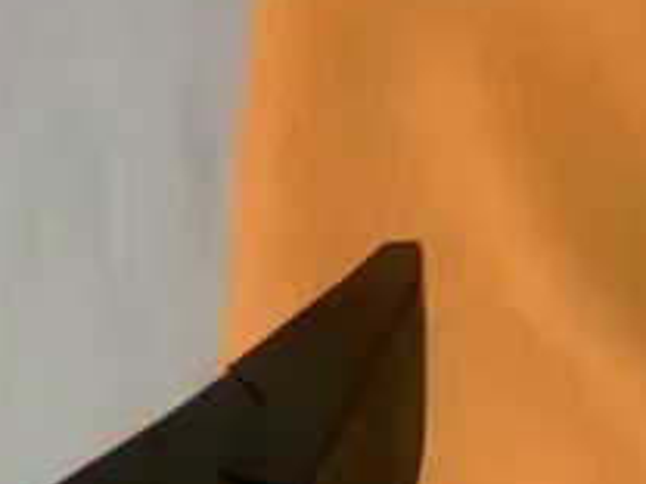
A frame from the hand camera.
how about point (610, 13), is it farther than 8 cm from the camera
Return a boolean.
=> True
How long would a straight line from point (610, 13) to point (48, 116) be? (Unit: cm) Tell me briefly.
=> I get 10.1 cm.
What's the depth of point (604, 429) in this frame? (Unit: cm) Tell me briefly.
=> It's roughly 16.1 cm from the lens.
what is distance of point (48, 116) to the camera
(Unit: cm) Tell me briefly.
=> Roughly 18.5 cm from the viewpoint.
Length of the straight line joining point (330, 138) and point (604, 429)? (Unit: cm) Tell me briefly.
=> About 6.4 cm.
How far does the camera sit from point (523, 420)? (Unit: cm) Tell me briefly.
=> Close to 16.5 cm.
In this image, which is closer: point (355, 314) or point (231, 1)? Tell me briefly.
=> Point (355, 314) is the nearer one.
